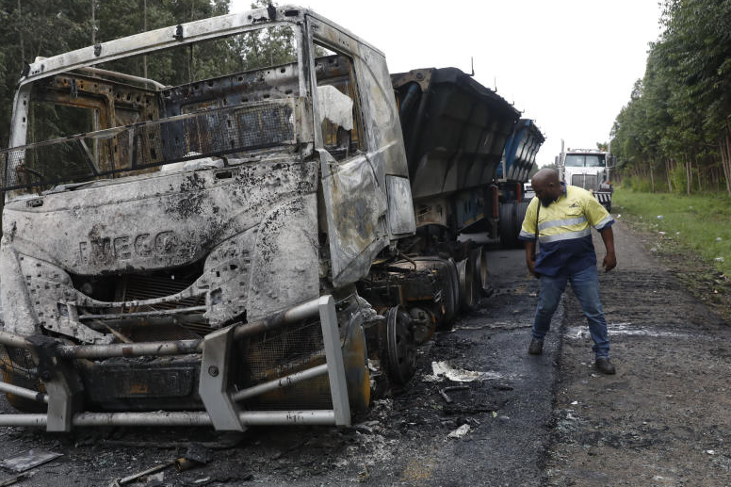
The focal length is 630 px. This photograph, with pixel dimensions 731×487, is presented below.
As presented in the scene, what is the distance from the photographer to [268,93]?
195 inches

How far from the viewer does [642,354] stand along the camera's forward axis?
5150mm

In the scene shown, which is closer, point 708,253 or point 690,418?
point 690,418

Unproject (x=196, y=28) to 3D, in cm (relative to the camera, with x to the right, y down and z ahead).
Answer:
(-105, -133, 383)

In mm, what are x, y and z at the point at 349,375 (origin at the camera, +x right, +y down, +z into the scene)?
(-91, 717, 3405)

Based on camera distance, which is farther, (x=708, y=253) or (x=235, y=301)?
(x=708, y=253)

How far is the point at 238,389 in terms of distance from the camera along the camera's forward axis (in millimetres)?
3364

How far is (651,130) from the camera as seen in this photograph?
108 feet

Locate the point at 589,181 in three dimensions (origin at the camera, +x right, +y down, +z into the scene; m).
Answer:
(8.26, -2.30, 23.52)

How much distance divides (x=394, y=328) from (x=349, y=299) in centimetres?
47

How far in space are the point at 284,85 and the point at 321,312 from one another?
238 centimetres

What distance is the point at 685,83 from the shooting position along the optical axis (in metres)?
18.3

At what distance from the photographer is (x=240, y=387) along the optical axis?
3.39 meters

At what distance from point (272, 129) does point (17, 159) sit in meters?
1.80

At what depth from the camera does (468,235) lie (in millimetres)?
9270

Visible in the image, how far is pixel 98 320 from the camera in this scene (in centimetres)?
354

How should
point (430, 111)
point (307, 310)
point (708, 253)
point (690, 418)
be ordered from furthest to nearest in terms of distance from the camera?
point (708, 253)
point (430, 111)
point (690, 418)
point (307, 310)

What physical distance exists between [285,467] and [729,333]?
14.7 ft

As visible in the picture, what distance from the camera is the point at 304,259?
3335mm

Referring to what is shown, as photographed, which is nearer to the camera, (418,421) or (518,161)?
(418,421)

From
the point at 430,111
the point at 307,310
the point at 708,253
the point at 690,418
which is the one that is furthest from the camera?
the point at 708,253

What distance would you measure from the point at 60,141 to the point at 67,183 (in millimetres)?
325

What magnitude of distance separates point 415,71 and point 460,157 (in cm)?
174
